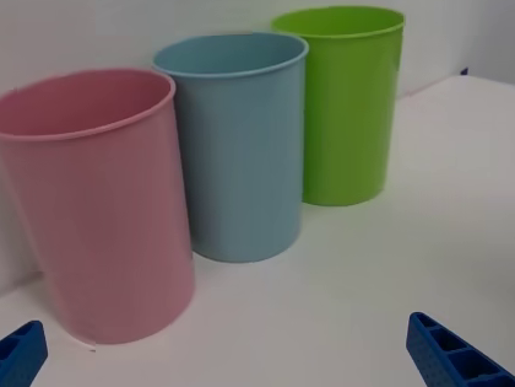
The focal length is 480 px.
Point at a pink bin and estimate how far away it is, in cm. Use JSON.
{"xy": [97, 205], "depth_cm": 38.2}
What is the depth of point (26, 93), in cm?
45.5
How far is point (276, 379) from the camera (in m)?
0.417
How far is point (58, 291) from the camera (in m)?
0.447
